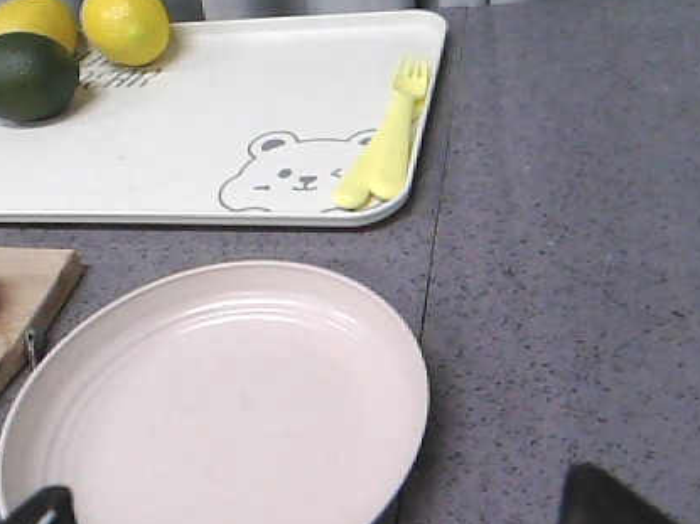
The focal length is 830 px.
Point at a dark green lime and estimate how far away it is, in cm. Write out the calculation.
Position in the image: (19, 76)
Edges: (2, 116), (37, 34)
Apparent size = sqrt((37 - 2)^2 + (116 - 34)^2) = 89 px
Real size ≈ 6.6 cm
Depth = focal length * real size / apparent size = 830 * 6.6 / 89 = 61.6 cm
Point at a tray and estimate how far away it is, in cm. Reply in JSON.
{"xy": [255, 106], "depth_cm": 61.5}
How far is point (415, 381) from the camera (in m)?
0.37
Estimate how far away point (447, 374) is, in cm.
40.3
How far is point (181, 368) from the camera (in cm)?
43.2
